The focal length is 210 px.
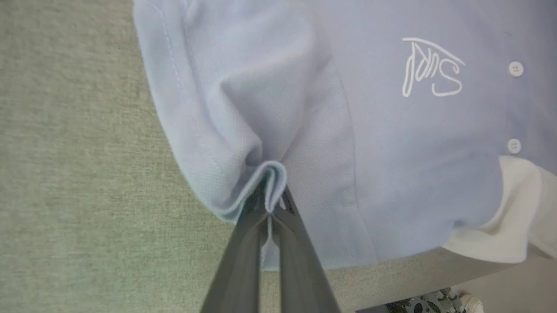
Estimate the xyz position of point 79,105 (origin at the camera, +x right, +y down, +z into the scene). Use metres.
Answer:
(-0.081, -0.019, 0.085)

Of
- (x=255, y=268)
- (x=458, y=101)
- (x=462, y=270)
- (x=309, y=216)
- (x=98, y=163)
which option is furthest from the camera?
(x=462, y=270)

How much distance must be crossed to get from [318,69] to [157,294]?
13.7 centimetres

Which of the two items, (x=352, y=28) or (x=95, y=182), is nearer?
(x=95, y=182)

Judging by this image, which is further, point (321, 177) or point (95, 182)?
point (321, 177)

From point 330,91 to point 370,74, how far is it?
0.029m

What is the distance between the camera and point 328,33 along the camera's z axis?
11.3 cm

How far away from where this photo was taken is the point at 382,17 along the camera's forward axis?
12.5 cm

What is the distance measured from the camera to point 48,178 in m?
0.083

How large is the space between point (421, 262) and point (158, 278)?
0.188 metres

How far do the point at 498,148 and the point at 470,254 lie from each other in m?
0.096

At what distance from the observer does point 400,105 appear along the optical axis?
0.429 ft

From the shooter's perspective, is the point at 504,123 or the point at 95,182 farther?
the point at 504,123

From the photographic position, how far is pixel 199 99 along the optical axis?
92 mm

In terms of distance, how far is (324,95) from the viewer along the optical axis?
11.5cm

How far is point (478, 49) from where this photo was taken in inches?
6.12

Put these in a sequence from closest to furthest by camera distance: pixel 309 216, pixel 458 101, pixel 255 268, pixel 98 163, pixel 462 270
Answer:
pixel 255 268, pixel 98 163, pixel 309 216, pixel 458 101, pixel 462 270

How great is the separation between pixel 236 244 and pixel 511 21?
0.275 metres

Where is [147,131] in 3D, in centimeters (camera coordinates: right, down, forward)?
(-5.6, -0.9, 9.3)

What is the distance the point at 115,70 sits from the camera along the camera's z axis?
88mm

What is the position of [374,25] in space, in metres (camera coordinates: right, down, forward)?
(0.057, -0.073, 0.123)

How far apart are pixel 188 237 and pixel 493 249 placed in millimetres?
167

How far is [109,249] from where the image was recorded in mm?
92
